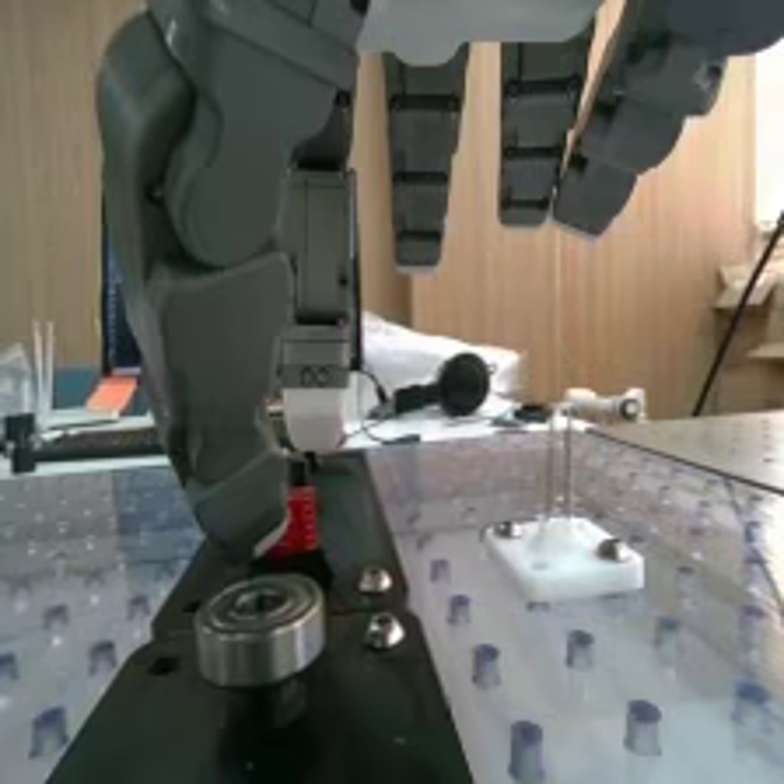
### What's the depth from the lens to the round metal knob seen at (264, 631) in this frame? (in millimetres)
83 millimetres

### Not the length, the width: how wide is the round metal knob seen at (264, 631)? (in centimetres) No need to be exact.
2 centimetres

